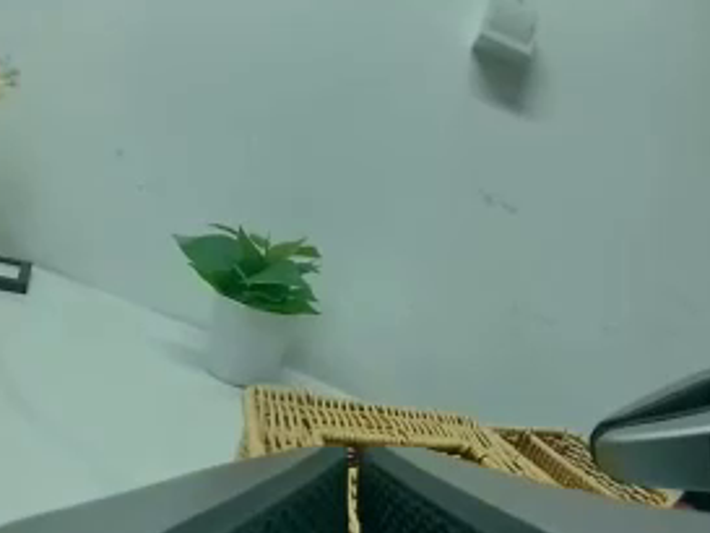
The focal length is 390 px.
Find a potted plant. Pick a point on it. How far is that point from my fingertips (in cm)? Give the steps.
Where the fingertips would meet: at (382, 435), depth ≈ 11.0 cm
Potted plant: at (258, 276), depth ≈ 40.9 cm
Ahead = object depth - fingertip depth = 40.9 - 11.0 = 29.9 cm
Right of the fingertips ≈ -11.1 cm
Down from the fingertips ≈ -3.0 cm
Straight-line distance = sqrt(ahead^2 + right^2 + down^2) = sqrt(29.9^2 + (-11.1)^2 + (-3.0)^2) = 32.0 cm
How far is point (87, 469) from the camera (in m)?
0.215
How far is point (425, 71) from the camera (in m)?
0.586
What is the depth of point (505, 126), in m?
0.594
